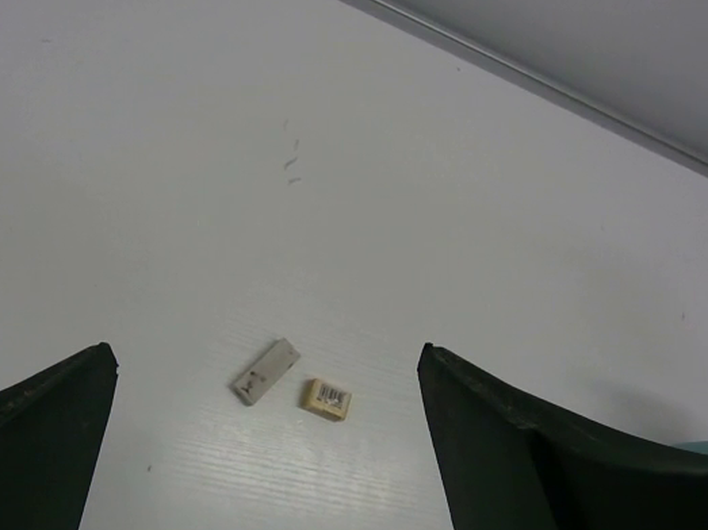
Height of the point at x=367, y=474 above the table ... 0 centimetres
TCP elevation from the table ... 24 centimetres
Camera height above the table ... 38 centimetres
